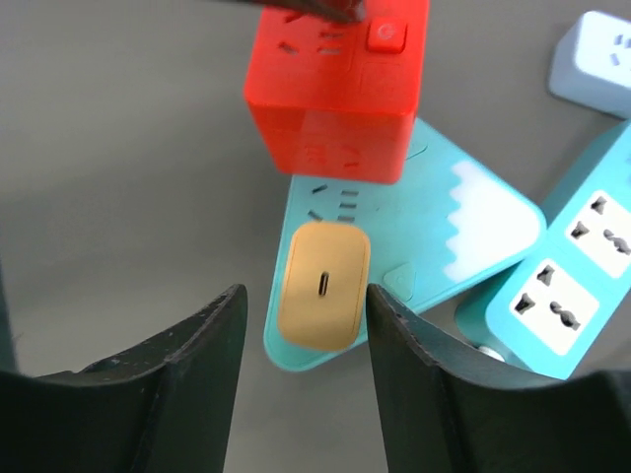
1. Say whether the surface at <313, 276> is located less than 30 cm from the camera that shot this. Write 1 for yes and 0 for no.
1
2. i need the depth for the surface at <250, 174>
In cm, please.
21.1 cm.
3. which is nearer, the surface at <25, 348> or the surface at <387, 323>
The surface at <387, 323>.
